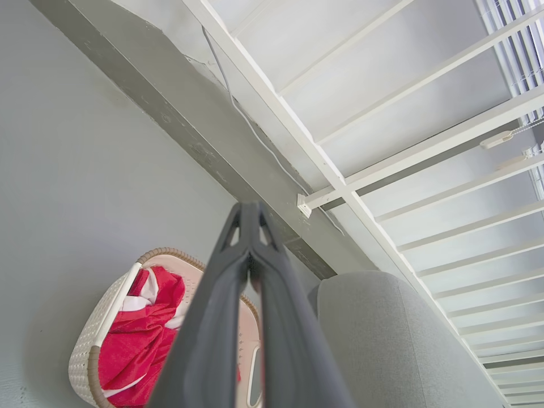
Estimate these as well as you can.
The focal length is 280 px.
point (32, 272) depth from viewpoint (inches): 14.7
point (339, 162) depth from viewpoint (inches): 47.1
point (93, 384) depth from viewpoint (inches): 11.1
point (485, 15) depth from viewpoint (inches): 27.9
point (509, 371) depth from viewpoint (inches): 64.5
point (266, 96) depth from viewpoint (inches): 30.4
